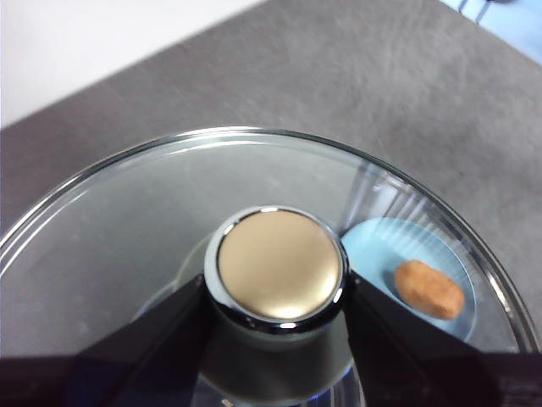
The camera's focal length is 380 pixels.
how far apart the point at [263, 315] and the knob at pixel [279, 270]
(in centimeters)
approximately 1.3 cm
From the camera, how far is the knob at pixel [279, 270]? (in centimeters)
approximately 10.2 cm
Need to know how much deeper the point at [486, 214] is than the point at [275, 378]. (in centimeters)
approximately 49.3 cm
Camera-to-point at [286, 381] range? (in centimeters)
approximately 10.8 cm
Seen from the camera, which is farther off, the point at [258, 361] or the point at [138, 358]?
the point at [258, 361]
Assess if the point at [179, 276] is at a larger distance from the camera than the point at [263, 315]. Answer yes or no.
yes
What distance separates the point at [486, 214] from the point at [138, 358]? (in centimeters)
approximately 63.2 cm
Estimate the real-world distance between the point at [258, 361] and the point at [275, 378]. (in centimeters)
approximately 0.7 cm
